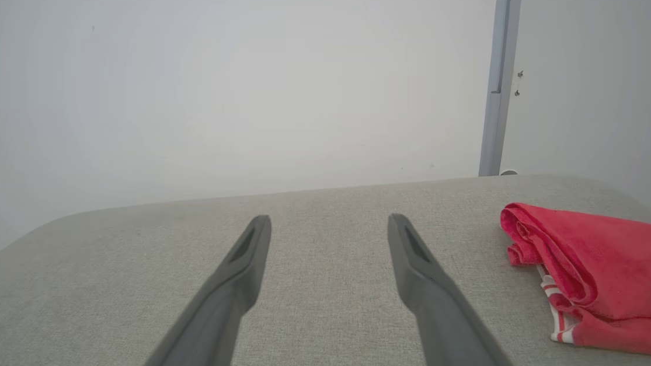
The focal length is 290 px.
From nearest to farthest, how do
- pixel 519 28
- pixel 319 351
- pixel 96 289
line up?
1. pixel 319 351
2. pixel 96 289
3. pixel 519 28

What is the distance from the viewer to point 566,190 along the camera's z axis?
40.8cm

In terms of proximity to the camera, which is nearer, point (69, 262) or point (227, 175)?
point (69, 262)

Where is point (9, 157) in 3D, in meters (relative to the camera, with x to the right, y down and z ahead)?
(-0.810, -0.063, 0.695)

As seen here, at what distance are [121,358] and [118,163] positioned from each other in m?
0.570

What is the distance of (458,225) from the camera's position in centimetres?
36.5

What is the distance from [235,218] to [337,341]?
0.275 m

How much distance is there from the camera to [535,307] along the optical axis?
0.252 m

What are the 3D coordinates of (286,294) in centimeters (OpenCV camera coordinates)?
(-4.1, 11.8, 31.0)

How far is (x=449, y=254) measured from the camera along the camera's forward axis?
1.062 feet

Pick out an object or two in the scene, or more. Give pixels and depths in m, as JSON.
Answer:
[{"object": "garment", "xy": [604, 261], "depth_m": 0.233}]

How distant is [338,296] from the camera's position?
0.971 ft

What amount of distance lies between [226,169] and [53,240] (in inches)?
13.92

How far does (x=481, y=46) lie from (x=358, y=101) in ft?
0.890

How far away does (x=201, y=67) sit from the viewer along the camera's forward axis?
0.592 meters

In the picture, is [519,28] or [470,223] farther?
[519,28]

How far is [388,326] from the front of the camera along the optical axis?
261 millimetres

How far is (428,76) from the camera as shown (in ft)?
1.985
